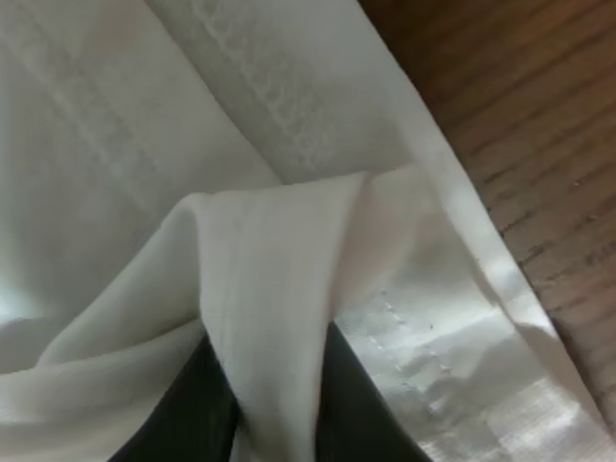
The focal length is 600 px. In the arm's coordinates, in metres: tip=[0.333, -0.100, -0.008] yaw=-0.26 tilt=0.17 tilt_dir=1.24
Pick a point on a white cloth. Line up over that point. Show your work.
White cloth: pixel (32, 41)
Where the gripper would land: (271, 364)
Offset right in the picture ≈ -0.033 m
Offset up in the picture ≈ 0.050 m
Picture right, in the arm's axes = (cos(yaw), sin(yaw)) = (cos(-0.26), sin(-0.26)) = (0.966, -0.257)
Picture up, in the arm's axes = (-sin(yaw), cos(yaw)) = (0.257, 0.966)
Move = offset right · picture right + offset up · picture up = -0.033 · (0.966, -0.257) + 0.050 · (0.257, 0.966) = (-0.019, 0.057) m
Target = tip + move = (0.333, -0.100) + (-0.019, 0.057) = (0.314, -0.043) m
Length of the move = √((-0.019)² + 0.057²) = 0.060 m
Lined up before the move (within 0.02 m)? 0.060 ≥ 0.02, so no
